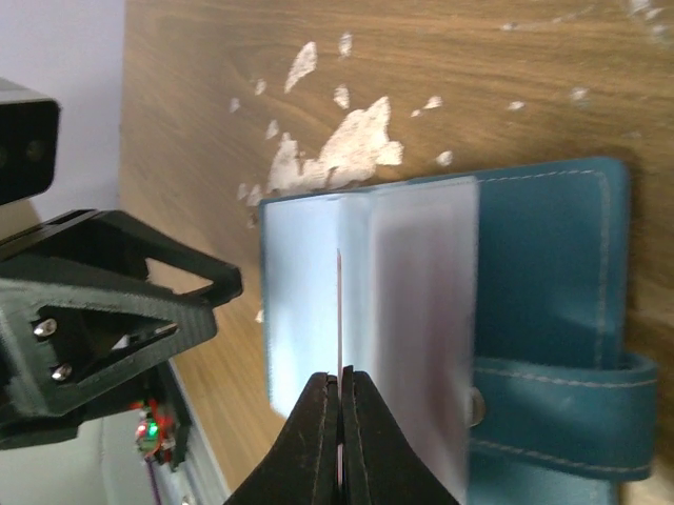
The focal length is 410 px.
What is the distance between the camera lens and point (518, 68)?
0.104m

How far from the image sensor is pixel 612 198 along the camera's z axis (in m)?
0.083

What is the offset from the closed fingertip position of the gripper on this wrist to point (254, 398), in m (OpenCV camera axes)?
(-0.050, 0.051, 0.144)

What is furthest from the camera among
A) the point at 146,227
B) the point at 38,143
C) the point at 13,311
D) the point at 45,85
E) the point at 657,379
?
the point at 45,85

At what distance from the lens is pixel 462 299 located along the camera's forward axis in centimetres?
9.4

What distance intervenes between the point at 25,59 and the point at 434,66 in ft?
1.822

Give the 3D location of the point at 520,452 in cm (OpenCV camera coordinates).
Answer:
(3.9, 4.3, 8.8)

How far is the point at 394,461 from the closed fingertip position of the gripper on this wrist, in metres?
0.039

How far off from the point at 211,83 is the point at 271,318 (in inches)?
6.72

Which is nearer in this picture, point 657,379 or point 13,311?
point 657,379

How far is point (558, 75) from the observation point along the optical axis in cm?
9.7

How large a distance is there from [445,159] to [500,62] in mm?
29

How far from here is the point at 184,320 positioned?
0.163 meters

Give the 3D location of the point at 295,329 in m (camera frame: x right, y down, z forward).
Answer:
(-0.018, 0.032, 0.174)

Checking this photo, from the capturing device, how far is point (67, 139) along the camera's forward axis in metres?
0.536

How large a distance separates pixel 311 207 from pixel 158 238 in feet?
0.292

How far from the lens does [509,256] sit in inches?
3.94

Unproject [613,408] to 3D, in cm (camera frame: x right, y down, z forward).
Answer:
(5.1, 2.9, 7.6)

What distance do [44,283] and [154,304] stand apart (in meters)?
0.038

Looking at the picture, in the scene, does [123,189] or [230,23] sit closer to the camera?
[230,23]

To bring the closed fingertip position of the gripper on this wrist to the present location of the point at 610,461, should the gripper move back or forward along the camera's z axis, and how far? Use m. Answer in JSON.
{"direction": "back", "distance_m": 0.020}

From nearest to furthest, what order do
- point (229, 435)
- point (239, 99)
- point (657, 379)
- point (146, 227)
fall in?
1. point (657, 379)
2. point (146, 227)
3. point (239, 99)
4. point (229, 435)

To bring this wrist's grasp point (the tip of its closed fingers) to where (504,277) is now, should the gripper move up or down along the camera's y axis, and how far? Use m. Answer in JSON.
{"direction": "up", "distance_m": 0.027}

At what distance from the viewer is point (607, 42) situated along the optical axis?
8.8cm

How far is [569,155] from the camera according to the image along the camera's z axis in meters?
0.096

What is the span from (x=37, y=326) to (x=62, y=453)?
2.910 feet

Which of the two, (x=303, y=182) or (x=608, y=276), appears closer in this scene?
(x=608, y=276)
